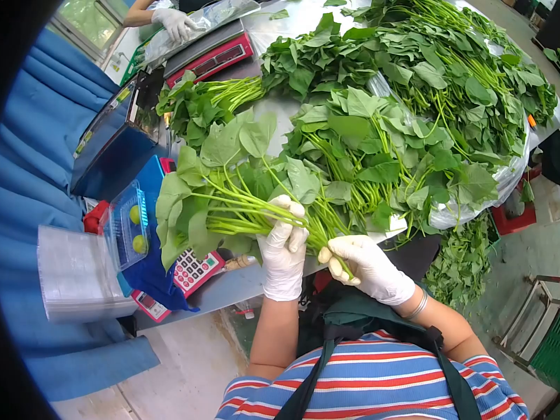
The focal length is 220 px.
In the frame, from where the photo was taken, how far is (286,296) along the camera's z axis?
288 millimetres

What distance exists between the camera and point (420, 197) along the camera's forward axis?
33.3 centimetres

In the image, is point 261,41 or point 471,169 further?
point 261,41

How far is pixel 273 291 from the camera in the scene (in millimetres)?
286

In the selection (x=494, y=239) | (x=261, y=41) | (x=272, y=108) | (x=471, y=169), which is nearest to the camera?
(x=471, y=169)

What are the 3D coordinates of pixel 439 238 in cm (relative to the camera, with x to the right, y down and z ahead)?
(33.3, 6.0, 36.1)

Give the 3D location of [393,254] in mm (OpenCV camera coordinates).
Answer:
(228, 92, 386)

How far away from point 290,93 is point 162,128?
0.44m

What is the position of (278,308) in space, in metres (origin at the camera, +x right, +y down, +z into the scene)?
(-0.006, 0.142, 0.290)

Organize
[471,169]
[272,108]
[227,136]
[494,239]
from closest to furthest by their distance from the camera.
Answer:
[227,136], [471,169], [272,108], [494,239]

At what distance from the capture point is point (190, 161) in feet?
0.66

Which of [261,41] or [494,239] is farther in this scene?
[494,239]

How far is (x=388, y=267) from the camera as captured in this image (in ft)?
0.81

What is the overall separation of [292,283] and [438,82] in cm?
49.2

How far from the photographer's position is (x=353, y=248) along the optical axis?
253mm

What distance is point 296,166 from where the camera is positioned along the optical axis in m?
0.33

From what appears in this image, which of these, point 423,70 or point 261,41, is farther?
point 261,41

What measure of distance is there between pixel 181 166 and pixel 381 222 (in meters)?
0.34

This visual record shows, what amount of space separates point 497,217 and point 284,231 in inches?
48.63

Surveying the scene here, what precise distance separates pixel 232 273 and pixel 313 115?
35.9 cm

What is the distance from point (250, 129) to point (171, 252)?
0.580 feet

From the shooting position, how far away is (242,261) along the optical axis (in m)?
0.42

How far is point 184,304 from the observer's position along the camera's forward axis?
43.7 cm
